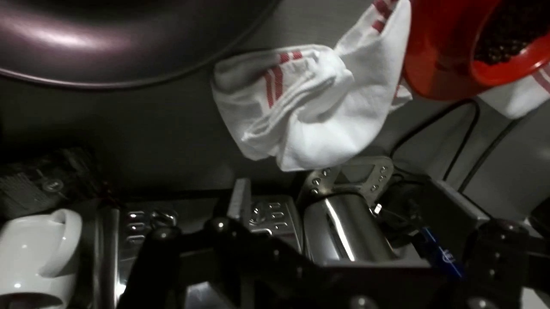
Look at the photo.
Tell me the distance between the surface at (512, 19) and the red plate at (434, 73). Tell me briefly.
Around 9.9 cm, point to point.
Depth of the white cloth at (326, 111) minus depth of the surface at (173, 70)? Tell me briefly.
Something like 13.8 cm.
Quick one: depth of the red plate at (434, 73)? Tell me briefly.
Around 39.1 cm.
If you measured from the camera, would the surface at (430, 156) or the surface at (379, 49) be closer? Tell me briefly.
It's the surface at (379, 49).
